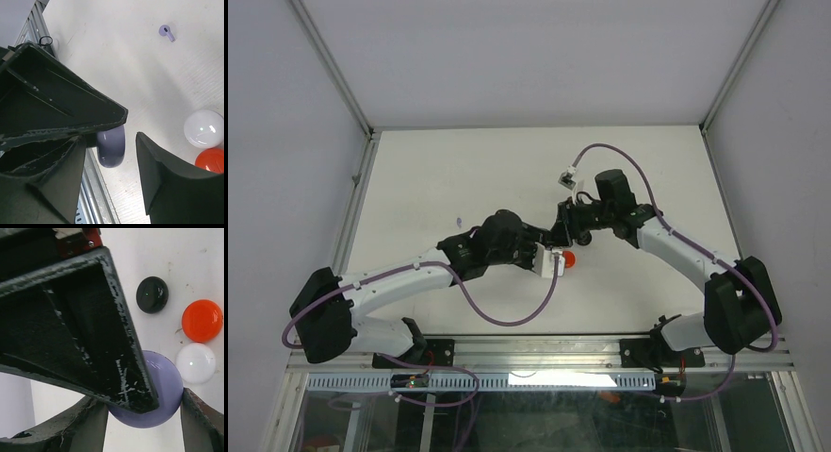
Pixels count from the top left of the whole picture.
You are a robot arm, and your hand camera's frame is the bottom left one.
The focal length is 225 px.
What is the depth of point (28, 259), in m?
0.07
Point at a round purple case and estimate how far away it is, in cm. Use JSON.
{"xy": [162, 399], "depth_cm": 12.8}
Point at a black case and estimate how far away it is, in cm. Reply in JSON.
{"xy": [152, 295], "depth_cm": 29.2}
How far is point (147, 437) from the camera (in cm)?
34.3
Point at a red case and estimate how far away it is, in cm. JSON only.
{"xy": [202, 320], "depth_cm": 25.4}
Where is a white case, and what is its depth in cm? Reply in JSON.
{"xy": [195, 363], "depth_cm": 26.0}
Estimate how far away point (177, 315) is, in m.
0.29
